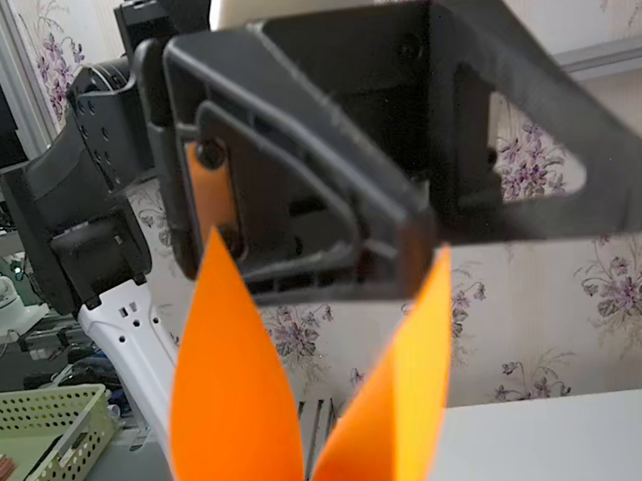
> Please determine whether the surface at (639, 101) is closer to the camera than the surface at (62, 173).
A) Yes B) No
B
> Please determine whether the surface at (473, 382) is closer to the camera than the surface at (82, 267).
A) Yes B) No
B
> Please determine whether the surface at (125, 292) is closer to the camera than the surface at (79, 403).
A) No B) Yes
B
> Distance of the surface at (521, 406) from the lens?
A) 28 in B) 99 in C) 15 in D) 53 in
A
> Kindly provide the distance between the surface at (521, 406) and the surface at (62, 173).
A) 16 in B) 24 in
B
